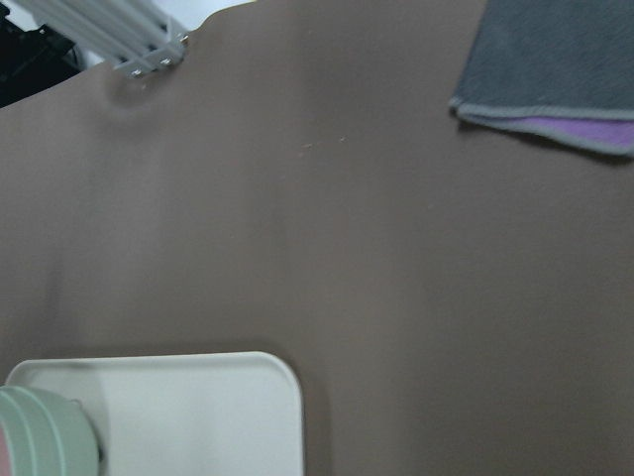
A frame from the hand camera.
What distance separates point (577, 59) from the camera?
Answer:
27.6cm
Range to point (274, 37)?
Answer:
38.0cm
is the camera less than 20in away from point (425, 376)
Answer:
yes
